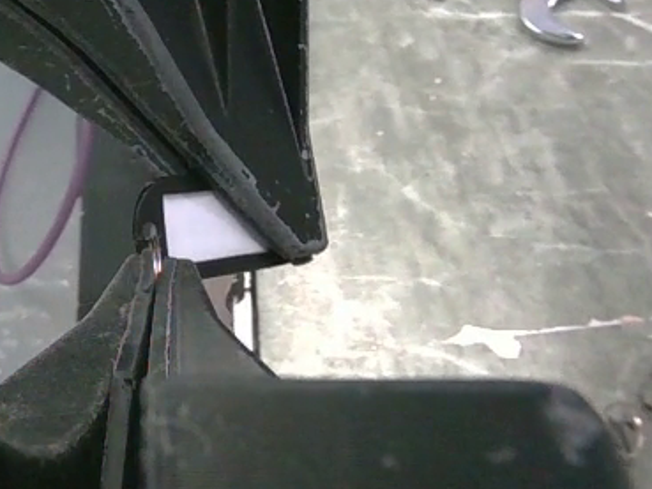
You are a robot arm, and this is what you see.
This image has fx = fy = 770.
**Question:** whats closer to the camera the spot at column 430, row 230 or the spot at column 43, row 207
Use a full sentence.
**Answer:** Out of the spot at column 430, row 230 and the spot at column 43, row 207, closest to the camera is the spot at column 430, row 230.

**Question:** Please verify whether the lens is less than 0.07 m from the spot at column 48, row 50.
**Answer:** no

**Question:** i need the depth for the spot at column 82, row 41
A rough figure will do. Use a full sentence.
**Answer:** In this image, the depth of the spot at column 82, row 41 is roughly 0.14 m.

